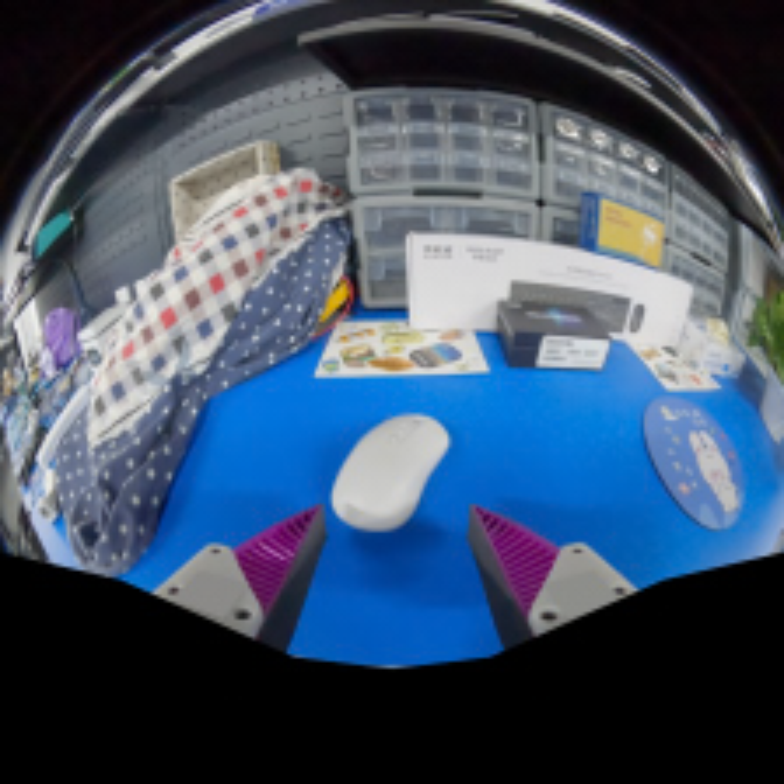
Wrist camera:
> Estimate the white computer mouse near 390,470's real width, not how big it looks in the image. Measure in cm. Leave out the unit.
6.2
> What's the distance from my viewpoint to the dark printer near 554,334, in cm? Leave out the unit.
32.2
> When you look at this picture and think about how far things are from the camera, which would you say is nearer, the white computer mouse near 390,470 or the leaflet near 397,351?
white computer mouse
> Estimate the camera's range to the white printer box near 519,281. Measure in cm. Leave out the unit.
37.5
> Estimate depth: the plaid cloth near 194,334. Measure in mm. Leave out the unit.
296
